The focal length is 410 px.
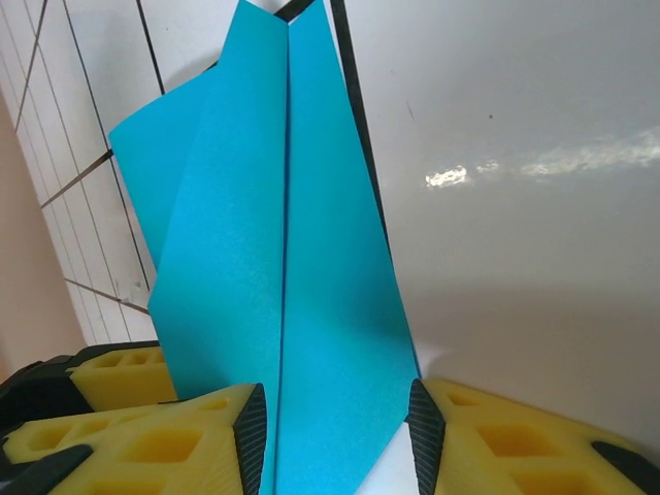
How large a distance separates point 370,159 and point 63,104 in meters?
0.29

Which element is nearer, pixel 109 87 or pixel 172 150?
pixel 172 150

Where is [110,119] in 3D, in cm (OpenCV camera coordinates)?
(-11.6, -7.0, 21.4)

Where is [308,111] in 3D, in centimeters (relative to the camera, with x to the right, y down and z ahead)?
(-0.5, -3.3, 9.6)

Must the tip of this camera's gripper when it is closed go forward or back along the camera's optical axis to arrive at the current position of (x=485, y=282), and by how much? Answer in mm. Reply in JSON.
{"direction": "back", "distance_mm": 18}

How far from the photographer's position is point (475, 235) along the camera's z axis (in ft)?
0.24

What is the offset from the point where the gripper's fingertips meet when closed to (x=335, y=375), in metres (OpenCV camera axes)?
(0.000, 0.000, 0.019)

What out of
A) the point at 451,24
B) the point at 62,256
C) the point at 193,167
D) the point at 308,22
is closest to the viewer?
the point at 451,24

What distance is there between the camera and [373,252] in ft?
0.30

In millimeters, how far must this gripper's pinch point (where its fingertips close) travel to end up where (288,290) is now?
35

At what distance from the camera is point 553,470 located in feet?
0.18

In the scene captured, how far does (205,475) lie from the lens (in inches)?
2.21

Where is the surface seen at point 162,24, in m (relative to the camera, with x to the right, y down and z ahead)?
(-0.059, -0.080, 0.141)

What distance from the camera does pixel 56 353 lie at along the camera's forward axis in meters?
0.59

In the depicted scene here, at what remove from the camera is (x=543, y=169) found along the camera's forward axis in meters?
0.06

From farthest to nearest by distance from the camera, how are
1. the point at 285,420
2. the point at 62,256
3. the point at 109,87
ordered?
1. the point at 62,256
2. the point at 109,87
3. the point at 285,420

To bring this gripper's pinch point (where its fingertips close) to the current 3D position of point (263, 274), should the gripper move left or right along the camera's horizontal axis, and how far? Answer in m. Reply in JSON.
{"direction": "left", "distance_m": 0.021}

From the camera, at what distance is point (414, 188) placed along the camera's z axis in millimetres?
81

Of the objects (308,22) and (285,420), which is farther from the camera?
(285,420)

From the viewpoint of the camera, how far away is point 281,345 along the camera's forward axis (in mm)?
124

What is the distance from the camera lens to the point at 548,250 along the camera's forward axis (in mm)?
65

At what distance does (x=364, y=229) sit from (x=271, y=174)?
30 mm

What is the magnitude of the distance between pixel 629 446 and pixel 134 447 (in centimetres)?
7.8

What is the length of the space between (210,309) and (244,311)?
0.036 ft

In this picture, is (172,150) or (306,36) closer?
(306,36)
